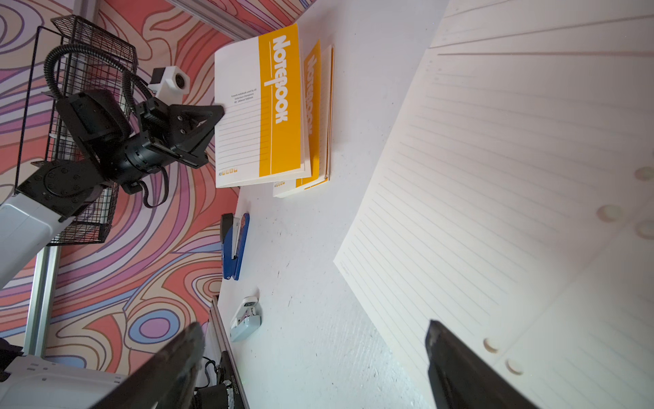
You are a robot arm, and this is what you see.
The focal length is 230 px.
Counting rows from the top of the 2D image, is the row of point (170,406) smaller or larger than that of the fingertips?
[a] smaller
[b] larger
[b]
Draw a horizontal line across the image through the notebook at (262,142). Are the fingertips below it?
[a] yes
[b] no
[a]
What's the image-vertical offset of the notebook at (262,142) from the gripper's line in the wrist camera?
up by 1.8 cm
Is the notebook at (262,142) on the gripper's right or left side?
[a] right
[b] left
[b]
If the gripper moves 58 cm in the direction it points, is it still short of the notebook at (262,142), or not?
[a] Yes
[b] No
[b]
